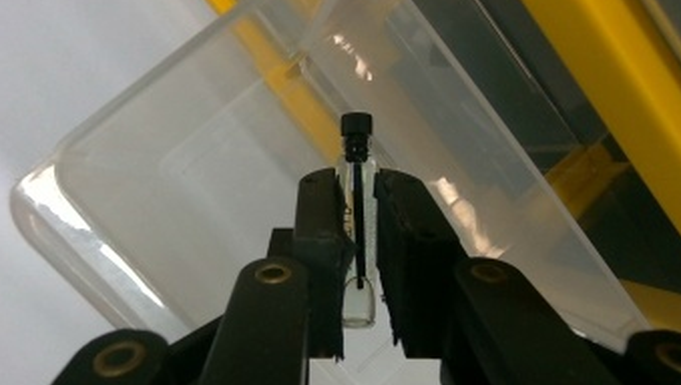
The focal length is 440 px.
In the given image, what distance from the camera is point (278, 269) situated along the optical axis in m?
0.07

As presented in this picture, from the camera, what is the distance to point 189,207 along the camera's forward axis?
0.853ft

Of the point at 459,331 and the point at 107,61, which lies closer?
the point at 459,331

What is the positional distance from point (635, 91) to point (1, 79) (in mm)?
290

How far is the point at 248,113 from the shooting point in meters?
0.27

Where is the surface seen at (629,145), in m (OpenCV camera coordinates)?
(0.054, -0.009, 0.083)

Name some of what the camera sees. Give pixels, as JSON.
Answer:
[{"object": "clear drawer", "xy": [199, 169]}, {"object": "small glass vial", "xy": [358, 295]}]

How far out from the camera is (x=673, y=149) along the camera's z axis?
76 mm

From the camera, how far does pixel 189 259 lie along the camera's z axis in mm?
261

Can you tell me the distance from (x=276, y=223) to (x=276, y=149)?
4.7 cm

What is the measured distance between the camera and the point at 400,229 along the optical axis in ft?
0.26

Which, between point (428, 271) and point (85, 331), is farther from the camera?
point (85, 331)

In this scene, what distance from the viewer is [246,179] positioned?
268mm

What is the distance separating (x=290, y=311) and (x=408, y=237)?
2.6 centimetres

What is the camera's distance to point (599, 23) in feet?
0.23

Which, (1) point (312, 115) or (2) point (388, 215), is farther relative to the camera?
(1) point (312, 115)

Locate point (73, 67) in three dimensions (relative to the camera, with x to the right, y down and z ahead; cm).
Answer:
(-15.4, -7.2, 24.1)

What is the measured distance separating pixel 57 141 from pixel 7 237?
0.06 meters
